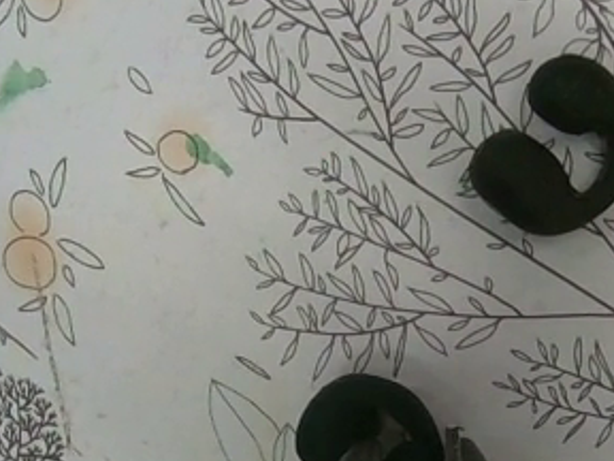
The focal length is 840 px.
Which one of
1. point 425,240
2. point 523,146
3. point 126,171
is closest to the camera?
point 523,146

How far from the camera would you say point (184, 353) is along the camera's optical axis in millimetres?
168

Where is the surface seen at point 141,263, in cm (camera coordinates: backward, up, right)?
(-17.0, -0.7, -3.2)

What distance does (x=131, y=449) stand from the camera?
0.578ft

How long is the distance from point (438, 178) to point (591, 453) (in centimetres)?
5.5

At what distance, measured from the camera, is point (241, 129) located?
158 mm

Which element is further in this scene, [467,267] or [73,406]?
[73,406]

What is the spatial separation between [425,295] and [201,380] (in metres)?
0.05

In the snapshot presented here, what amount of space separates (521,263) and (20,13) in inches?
4.17

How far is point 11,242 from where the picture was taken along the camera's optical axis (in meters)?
0.18

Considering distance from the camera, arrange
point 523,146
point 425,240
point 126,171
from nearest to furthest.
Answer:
point 523,146 < point 425,240 < point 126,171

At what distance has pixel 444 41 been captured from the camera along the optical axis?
0.466 ft

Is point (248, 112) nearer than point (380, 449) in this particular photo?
No

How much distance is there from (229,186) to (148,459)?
60mm

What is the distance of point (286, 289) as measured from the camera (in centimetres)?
15.8

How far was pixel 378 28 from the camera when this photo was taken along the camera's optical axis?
14.6 cm

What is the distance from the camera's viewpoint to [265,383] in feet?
0.53

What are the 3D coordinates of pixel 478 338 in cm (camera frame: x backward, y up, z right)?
(-14.5, -1.9, 3.0)

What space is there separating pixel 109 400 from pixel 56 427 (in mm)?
16

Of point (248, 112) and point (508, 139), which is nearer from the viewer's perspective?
point (508, 139)

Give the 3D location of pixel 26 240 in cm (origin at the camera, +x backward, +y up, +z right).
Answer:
(-17.9, -0.3, -5.6)

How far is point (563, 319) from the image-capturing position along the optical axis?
13.9 cm

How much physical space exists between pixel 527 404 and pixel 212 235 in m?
0.07
